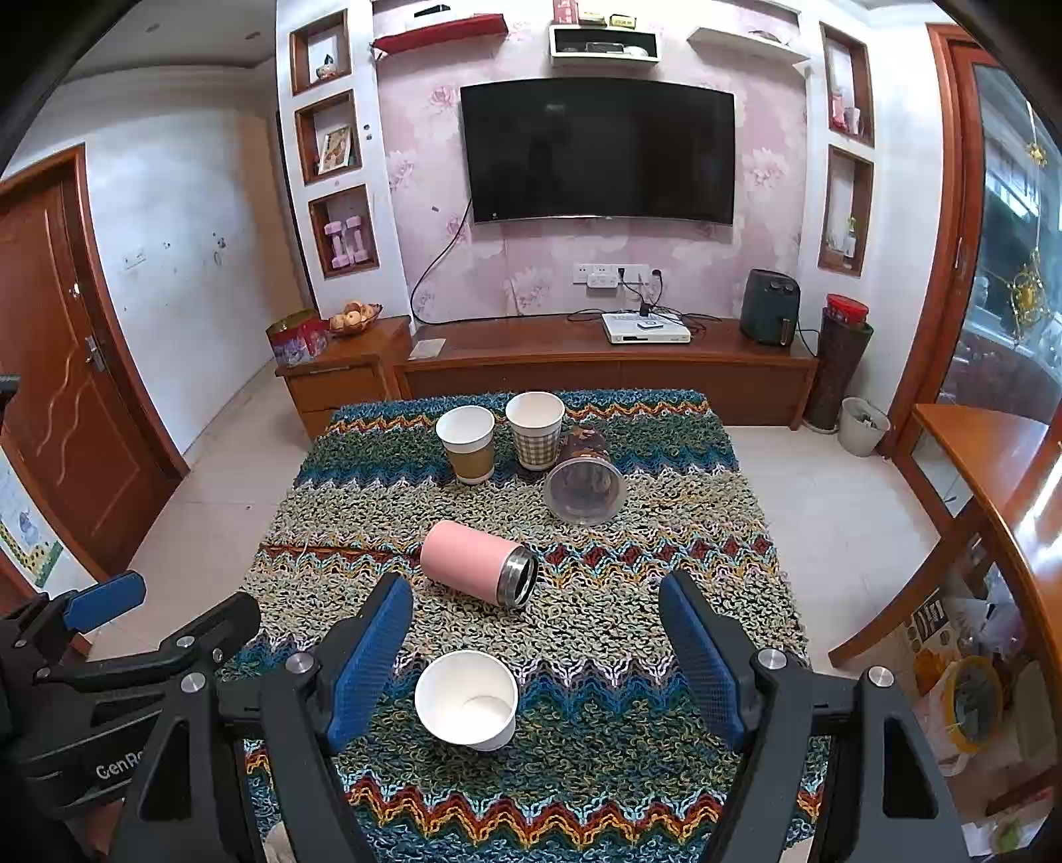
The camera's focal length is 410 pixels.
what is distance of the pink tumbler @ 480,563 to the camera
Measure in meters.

0.366

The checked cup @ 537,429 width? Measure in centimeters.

5.8

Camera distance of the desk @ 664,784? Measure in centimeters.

24.8

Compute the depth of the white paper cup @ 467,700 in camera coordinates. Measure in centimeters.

31.3

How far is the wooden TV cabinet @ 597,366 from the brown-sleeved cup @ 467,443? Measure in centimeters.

110.4

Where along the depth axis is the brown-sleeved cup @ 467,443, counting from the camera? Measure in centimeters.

47.3

